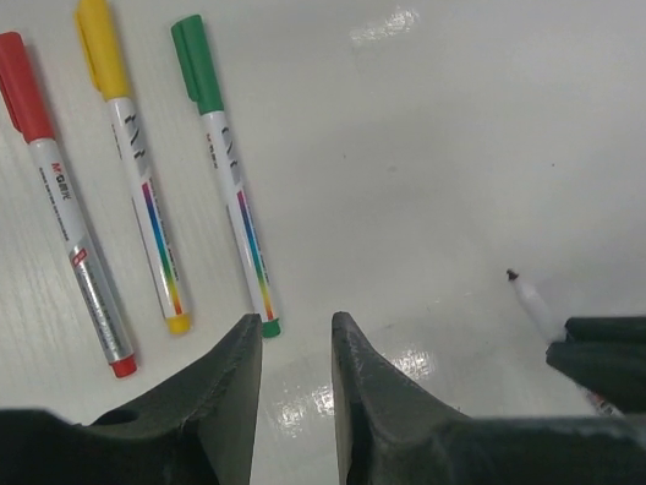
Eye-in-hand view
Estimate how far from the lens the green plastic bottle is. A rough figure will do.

I can't see the green plastic bottle here.

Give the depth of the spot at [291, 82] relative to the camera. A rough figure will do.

About 8 inches.

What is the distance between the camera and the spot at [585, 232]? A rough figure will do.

It's roughly 10 inches from the lens.

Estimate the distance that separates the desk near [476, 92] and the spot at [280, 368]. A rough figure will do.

Roughly 6 inches.

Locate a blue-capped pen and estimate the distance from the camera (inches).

I'd need a view that shows the blue-capped pen, and this one doesn't.

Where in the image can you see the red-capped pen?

[60, 202]

